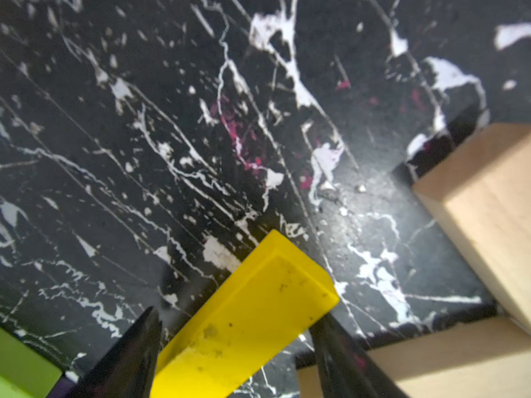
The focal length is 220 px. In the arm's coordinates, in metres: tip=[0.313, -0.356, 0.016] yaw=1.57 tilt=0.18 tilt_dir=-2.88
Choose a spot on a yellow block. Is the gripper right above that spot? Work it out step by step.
Yellow block: pixel (278, 293)
Going straight down, the gripper lands at: (240, 321)
Error right in the image ≈ 0.013 m
Error up in the image ≈ 0.024 m
Image right, in the arm's axes = (cos(yaw), sin(yaw)) = (cos(1.57), sin(1.57)) = (0.001, 1.000)
Image up, in the arm's axes = (-sin(yaw), cos(yaw)) = (-1.000, 0.001)
Move = error right · image right + error up · image up = 0.013 · (0.001, 1.000) + 0.024 · (-1.000, 0.001) = (-0.024, 0.013) m
Goal = tip + move = (0.313, -0.356) + (-0.024, 0.013) = (0.289, -0.343) m
Distance to move = √((-0.024)² + 0.013²) = 0.027 m
Lined up (within 0.02 m)? 0.027 ≥ 0.02, so no
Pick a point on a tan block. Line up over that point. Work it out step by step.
Tan block: pixel (493, 194)
Going straight down, the gripper lands at: (240, 321)
Error right in the image ≈ 0.072 m
Error up in the image ≈ 0.058 m
Image right, in the arm's axes = (cos(yaw), sin(yaw)) = (cos(1.57), sin(1.57)) = (0.001, 1.000)
Image up, in the arm's axes = (-sin(yaw), cos(yaw)) = (-1.000, 0.001)
Move = error right · image right + error up · image up = 0.072 · (0.001, 1.000) + 0.058 · (-1.000, 0.001) = (-0.058, 0.072) m
Goal = tip + move = (0.313, -0.356) + (-0.058, 0.072) = (0.255, -0.284) m
Distance to move = √((-0.058)² + 0.072²) = 0.092 m
Lined up already (within 0.02 m)? 0.092 ≥ 0.02, so no
